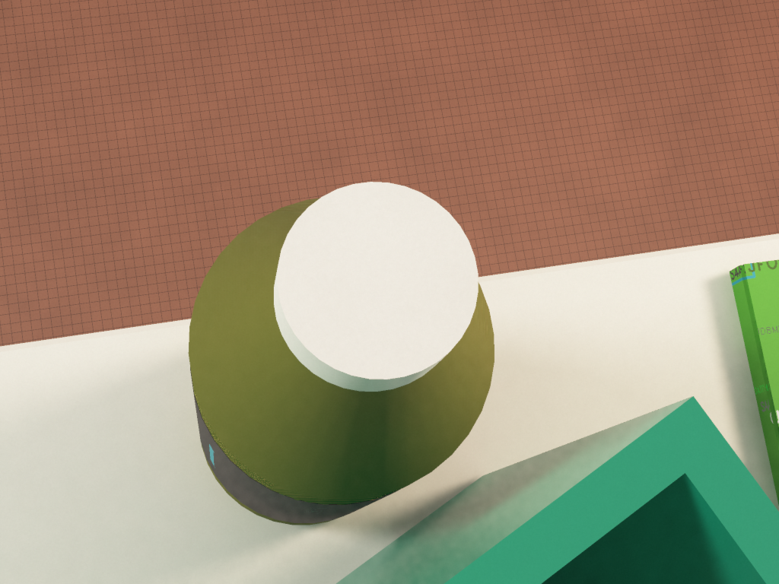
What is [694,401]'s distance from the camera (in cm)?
20.5

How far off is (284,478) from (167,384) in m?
0.14

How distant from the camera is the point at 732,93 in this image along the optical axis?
120.0 centimetres

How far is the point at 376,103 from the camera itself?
115.3 centimetres

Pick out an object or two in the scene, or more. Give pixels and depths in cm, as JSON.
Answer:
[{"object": "bottle", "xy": [351, 340], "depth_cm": 18.8}]

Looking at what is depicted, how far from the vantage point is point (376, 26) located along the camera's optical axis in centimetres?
116.9

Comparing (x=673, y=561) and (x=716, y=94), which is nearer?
(x=673, y=561)

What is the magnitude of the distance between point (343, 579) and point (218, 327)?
14.7 centimetres

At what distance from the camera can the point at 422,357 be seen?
0.19 metres

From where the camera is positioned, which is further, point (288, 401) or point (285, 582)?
point (285, 582)

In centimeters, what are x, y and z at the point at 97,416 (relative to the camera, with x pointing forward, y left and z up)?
(36.0, 8.2, -3.5)

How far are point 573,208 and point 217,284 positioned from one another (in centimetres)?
94.4

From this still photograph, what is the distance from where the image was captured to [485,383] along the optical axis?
9.53 inches

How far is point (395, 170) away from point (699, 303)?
76.5 cm

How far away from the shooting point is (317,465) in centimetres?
22.8

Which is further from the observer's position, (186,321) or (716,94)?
(716,94)

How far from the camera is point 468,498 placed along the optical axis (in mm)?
325

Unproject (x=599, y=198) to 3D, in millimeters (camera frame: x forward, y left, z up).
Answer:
(1161, -190, 84)
